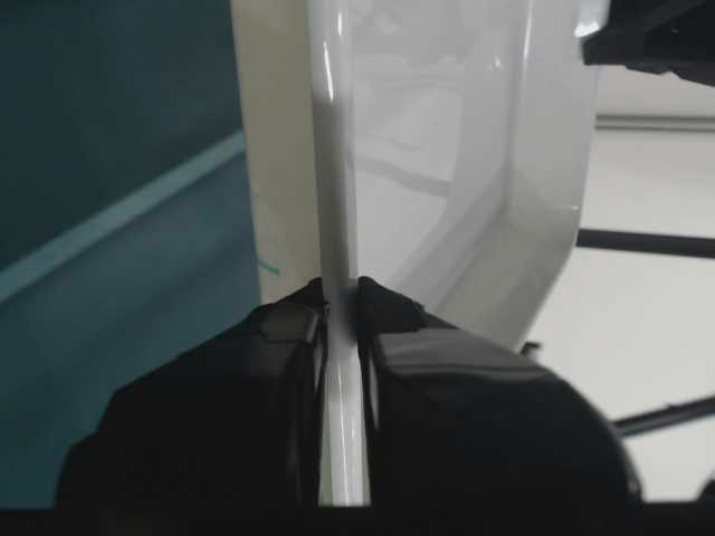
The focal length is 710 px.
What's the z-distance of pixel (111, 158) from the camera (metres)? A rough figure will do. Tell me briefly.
0.32 metres, roughly.
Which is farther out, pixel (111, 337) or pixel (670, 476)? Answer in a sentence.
That would be pixel (670, 476).
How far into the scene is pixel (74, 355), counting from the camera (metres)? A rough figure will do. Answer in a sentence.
I'd say 0.31 metres.
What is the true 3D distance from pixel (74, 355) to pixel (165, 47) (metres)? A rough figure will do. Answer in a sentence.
That's roughly 0.15 metres.
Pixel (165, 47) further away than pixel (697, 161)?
no
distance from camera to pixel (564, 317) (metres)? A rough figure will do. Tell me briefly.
1.54 metres from the camera.
